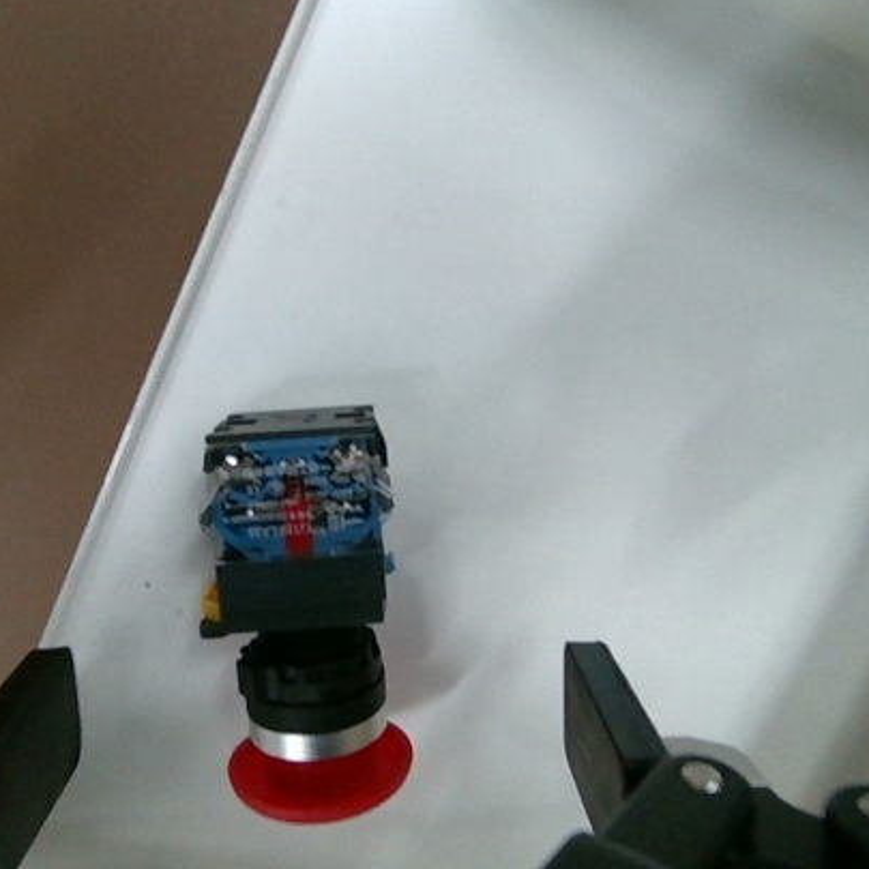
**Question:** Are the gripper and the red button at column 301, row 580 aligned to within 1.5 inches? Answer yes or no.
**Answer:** Yes.

